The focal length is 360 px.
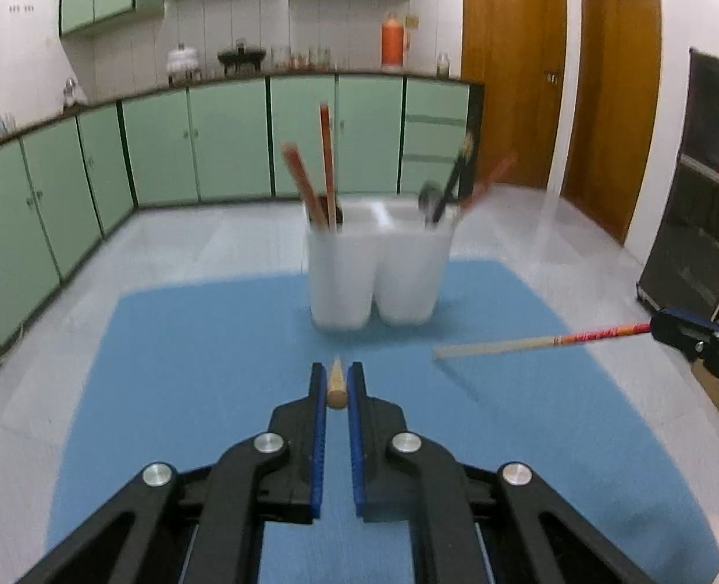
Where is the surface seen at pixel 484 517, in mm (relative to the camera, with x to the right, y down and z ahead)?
(29, 50, 64)

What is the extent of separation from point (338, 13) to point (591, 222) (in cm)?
226.1

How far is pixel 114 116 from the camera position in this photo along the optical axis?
1.529 m

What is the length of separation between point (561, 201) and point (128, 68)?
3455mm

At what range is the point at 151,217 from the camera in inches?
74.82

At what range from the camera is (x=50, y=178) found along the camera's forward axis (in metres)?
1.067

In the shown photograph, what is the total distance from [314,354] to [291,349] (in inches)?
1.02

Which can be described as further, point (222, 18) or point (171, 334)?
point (222, 18)

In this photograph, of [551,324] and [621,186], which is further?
[621,186]

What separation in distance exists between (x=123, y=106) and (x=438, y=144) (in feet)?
6.184

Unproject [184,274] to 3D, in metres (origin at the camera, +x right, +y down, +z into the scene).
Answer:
(-0.735, -0.074, 1.380)

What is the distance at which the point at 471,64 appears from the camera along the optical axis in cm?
206.5

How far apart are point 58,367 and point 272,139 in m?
1.555

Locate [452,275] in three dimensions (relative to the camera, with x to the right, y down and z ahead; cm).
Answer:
(13.1, -2.3, 49.3)

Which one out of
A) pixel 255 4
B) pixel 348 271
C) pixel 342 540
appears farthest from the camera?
pixel 255 4

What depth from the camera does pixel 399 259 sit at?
0.350 metres

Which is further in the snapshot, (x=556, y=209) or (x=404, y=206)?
(x=556, y=209)

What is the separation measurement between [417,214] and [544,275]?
136.2 centimetres

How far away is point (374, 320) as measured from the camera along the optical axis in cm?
40.5

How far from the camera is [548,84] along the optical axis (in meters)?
2.139

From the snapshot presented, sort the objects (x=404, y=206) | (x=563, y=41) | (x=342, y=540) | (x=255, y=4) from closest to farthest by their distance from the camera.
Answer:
(x=342, y=540), (x=404, y=206), (x=255, y=4), (x=563, y=41)

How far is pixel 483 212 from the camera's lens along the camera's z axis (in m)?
2.060

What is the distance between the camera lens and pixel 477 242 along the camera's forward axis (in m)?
1.727
